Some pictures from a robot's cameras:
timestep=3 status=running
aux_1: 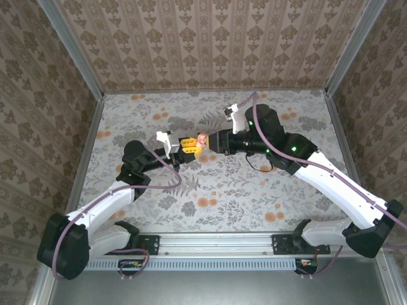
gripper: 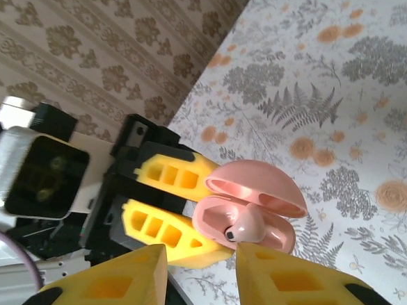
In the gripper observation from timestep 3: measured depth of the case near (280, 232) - 124 millimetres
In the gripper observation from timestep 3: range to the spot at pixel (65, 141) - 154 millimetres
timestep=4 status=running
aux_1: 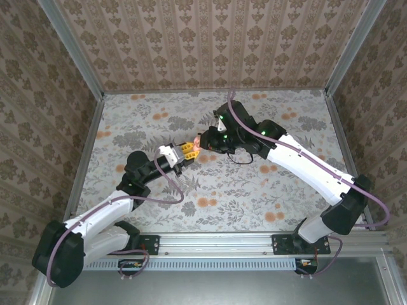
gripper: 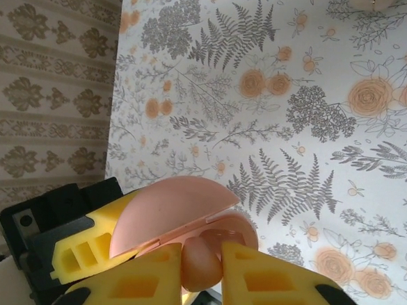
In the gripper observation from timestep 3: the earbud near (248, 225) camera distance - 118 millimetres
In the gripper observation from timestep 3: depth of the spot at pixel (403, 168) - 358 millimetres
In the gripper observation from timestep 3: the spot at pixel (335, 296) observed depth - 59 millimetres
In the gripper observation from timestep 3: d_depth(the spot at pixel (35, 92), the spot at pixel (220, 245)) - 435 millimetres
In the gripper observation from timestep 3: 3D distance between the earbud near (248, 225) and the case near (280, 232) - 17 millimetres
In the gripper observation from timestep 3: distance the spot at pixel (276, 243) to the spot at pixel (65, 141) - 126 millimetres
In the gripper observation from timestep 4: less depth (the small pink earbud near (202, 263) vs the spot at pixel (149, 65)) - the small pink earbud near (202, 263)
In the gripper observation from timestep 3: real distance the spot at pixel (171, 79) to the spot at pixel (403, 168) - 573 millimetres
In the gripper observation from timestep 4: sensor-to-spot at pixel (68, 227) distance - 118 millimetres
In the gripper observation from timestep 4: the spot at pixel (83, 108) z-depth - 644 millimetres
